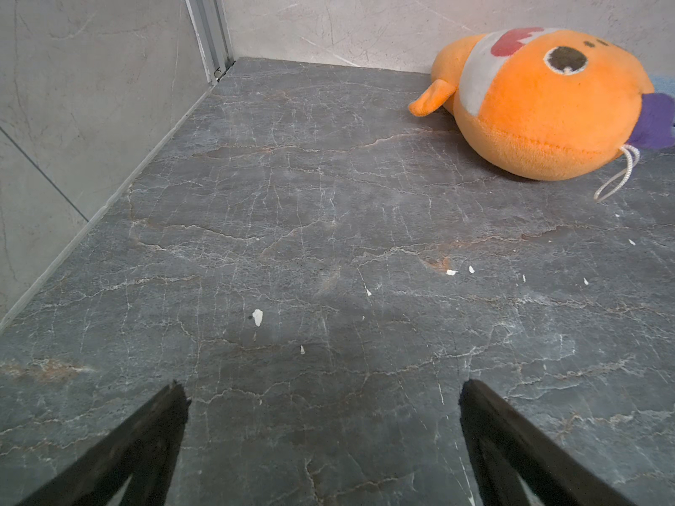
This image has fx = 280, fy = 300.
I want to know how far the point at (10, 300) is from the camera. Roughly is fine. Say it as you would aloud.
twenty-one centimetres
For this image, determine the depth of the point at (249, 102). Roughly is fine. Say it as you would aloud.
thirty-one centimetres
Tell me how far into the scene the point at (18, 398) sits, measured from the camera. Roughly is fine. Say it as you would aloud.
fourteen centimetres
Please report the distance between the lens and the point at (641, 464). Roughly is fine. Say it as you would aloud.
fourteen centimetres
